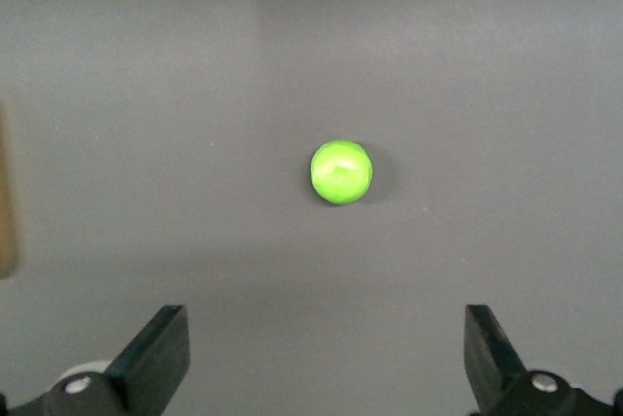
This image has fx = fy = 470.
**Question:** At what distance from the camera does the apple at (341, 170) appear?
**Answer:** ~54.7cm

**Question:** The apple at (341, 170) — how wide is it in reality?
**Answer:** ~7.5cm

